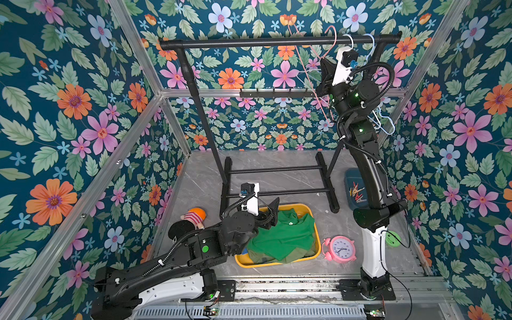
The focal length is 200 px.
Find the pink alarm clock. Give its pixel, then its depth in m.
(335, 249), 0.831 m
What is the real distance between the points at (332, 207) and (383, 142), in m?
0.56
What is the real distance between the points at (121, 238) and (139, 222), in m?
0.10
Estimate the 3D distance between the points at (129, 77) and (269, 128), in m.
0.68
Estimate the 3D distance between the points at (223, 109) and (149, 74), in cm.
34.8
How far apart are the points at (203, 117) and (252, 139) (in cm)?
51.4
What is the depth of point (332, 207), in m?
0.96
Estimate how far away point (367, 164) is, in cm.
52.9
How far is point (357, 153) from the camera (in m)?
0.52
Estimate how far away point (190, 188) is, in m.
1.08
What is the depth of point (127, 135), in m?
0.74
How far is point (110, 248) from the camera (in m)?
0.69
